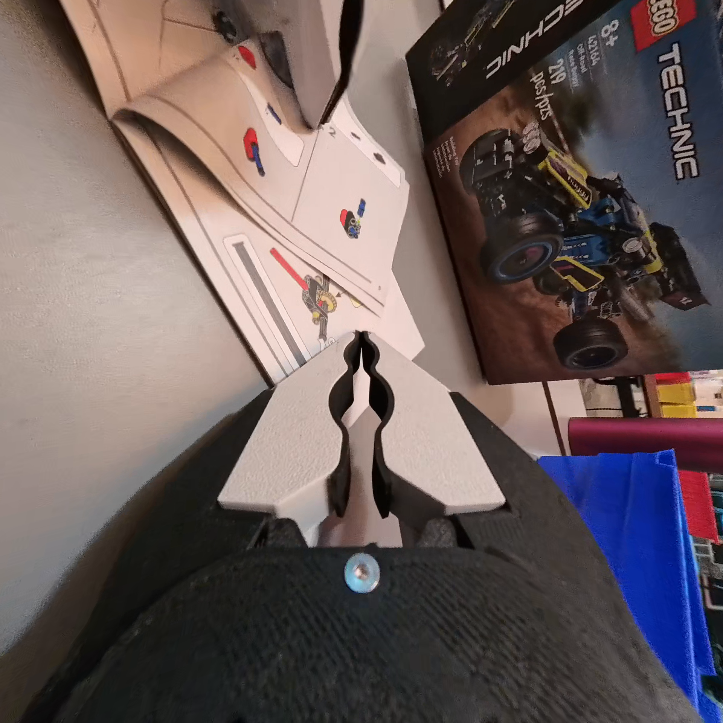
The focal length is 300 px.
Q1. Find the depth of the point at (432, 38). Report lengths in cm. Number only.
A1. 20.6

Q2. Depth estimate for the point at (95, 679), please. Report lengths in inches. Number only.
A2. 1.5

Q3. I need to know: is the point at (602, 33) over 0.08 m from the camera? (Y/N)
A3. Y

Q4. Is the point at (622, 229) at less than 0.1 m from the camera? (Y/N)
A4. N

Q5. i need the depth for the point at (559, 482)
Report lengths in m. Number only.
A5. 0.265

